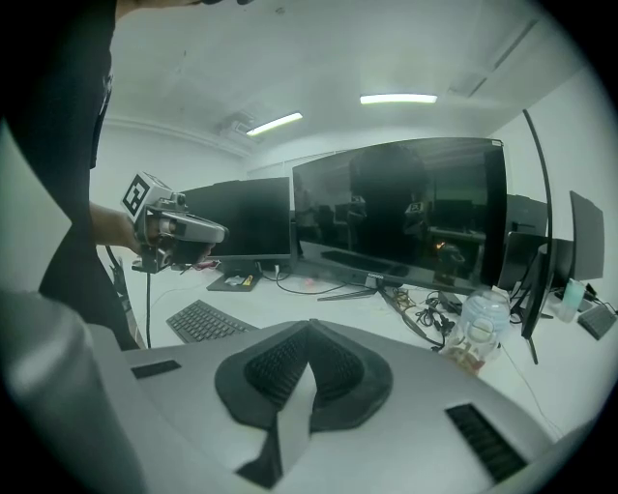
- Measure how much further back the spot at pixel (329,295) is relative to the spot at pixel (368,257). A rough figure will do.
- around 11 centimeters
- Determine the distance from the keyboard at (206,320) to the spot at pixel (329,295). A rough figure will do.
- around 40 centimeters
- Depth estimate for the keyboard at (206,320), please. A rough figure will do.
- around 33 centimeters
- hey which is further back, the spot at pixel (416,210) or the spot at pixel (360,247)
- the spot at pixel (360,247)
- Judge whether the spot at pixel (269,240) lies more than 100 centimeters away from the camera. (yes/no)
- no
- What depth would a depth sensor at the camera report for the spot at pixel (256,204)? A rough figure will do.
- around 55 centimeters
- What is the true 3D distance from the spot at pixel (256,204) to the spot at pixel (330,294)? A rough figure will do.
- around 45 centimeters
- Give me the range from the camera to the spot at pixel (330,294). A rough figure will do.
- around 51 centimeters
